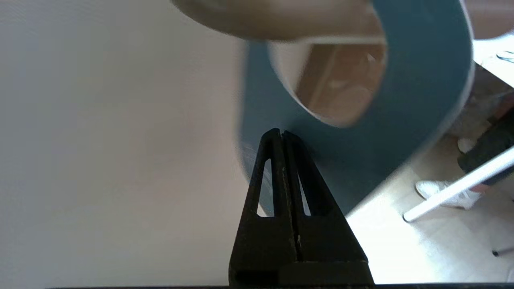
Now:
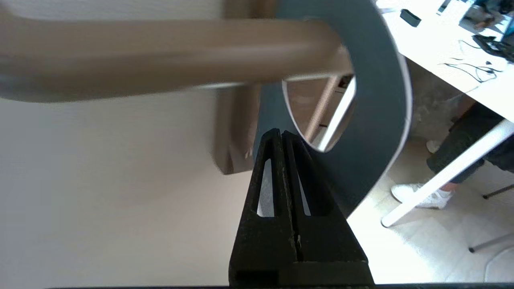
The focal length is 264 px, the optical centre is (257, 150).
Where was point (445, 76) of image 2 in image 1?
[495, 70]
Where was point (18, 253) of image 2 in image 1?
[96, 202]
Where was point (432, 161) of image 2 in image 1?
[463, 160]
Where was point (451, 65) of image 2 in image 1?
[505, 58]
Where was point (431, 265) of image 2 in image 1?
[450, 264]
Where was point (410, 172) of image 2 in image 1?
[437, 170]
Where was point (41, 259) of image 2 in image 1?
[111, 211]
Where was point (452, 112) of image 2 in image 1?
[491, 111]
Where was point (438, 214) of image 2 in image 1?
[463, 214]
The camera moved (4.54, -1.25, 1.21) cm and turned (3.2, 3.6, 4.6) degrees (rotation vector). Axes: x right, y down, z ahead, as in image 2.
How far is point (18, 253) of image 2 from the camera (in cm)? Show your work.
In image 1: (96, 202)
Lens distortion: small
With the camera's turn undone = (96, 202) rotated by (-3.2, -3.6, -4.6) degrees = (75, 234)
Disparity in x = 75 − 18 = 57 px
Pixels from centre = 75 − 257 = -182 px
Depth = (focal length × move right − pixels from centre × move ahead) / disparity = (264 × 4.54 − (-182) × 1.21) / 57 = (1198.56 − (-220.22)) / 57 = 1418.78 / 57 = 24.9 cm
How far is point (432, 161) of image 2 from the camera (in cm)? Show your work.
In image 1: (463, 160)
Lens distortion: small
With the camera's turn undone = (463, 160) rotated by (-3.2, -3.6, -4.6) degrees = (439, 159)
Disparity in x = 439 − 432 = 7 px, too small to triangulate
Depth ≈ 119.6 cm
